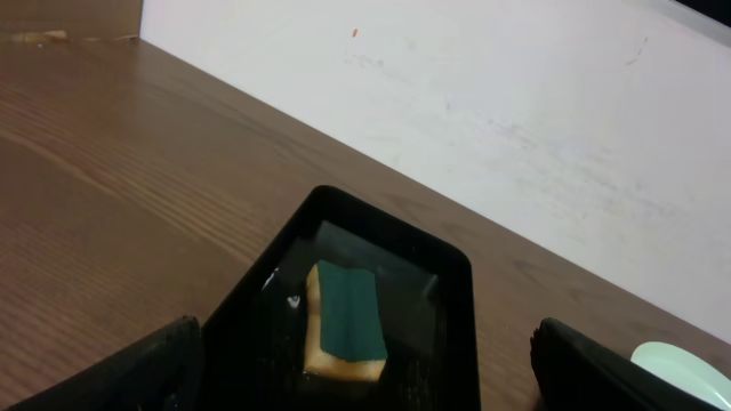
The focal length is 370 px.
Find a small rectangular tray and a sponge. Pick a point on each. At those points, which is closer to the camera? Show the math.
Small rectangular tray: at (340, 232), depth: about 41.3 cm
Sponge: at (346, 354), depth: about 25.0 cm
Compare the depths: 25.0 < 41.3
Closer to the camera: sponge
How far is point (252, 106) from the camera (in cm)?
58.9
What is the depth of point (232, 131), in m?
0.498
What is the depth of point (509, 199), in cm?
58.5
